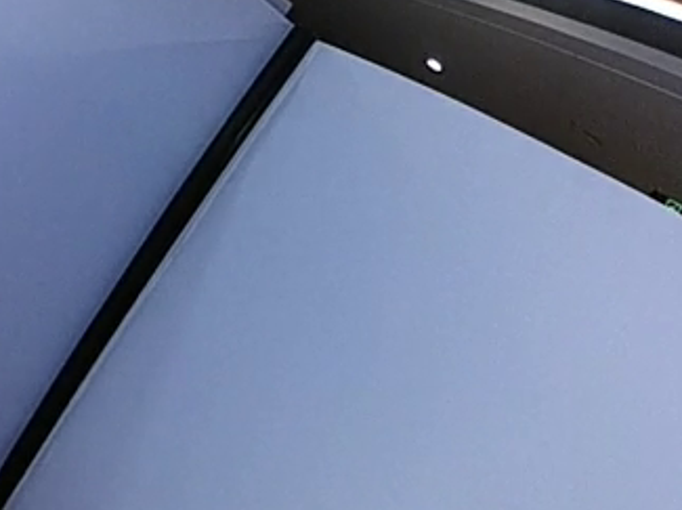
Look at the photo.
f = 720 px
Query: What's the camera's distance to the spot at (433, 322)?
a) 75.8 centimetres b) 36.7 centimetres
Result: a) 75.8 centimetres
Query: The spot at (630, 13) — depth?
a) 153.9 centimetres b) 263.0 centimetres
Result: b) 263.0 centimetres
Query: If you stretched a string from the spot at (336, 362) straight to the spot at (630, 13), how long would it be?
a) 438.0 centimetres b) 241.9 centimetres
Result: b) 241.9 centimetres
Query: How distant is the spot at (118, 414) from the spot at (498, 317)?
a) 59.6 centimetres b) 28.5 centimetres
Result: a) 59.6 centimetres
